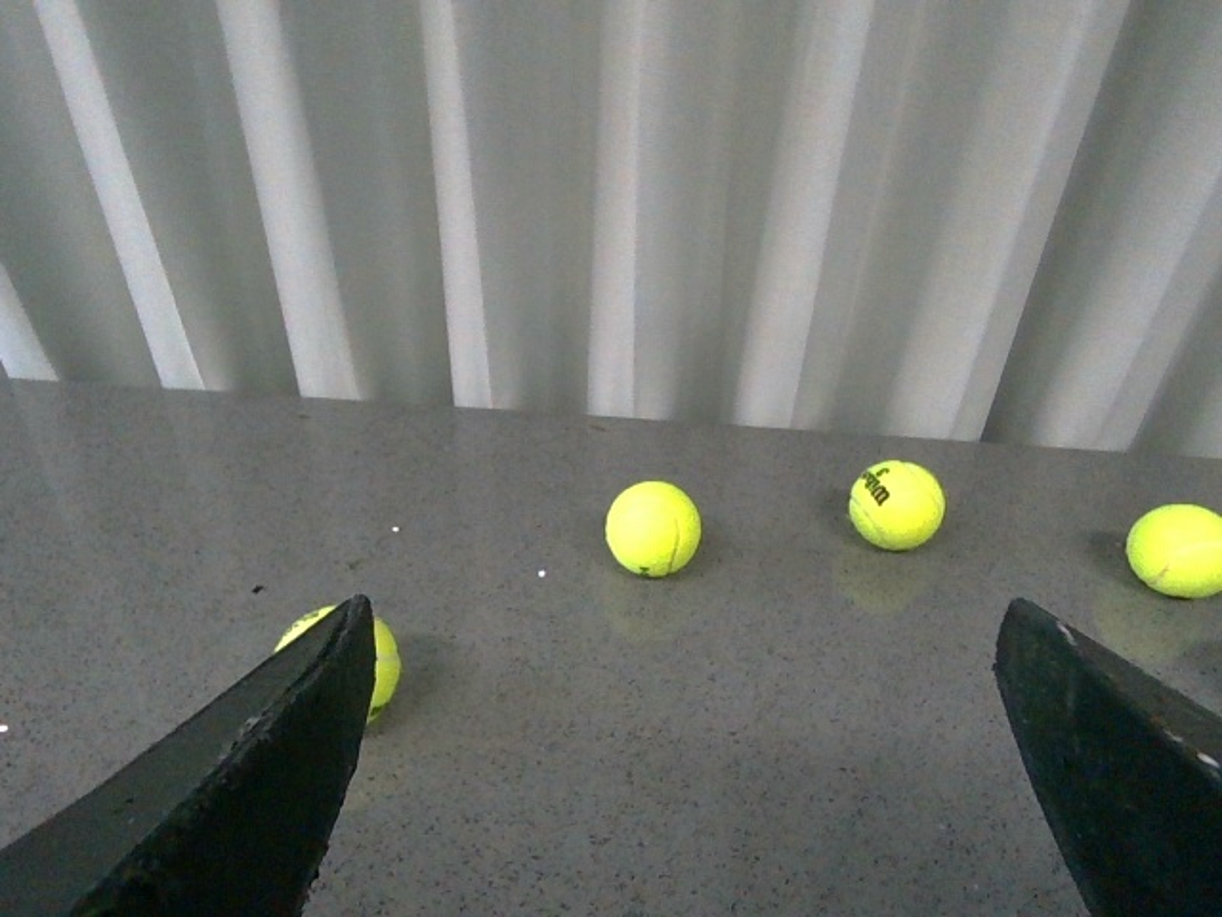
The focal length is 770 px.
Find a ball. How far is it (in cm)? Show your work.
Pixel: (652, 516)
Edge pixels: (653, 482), (653, 577)
Size in the image = 577 − 482 = 95 px
True size ≈ 6.7 cm
Distance from the camera = focal length × true size / size in the image = 770 × 6.7 / 95 = 54.3 cm
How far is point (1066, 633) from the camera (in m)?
0.090
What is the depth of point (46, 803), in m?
0.376
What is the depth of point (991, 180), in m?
0.633
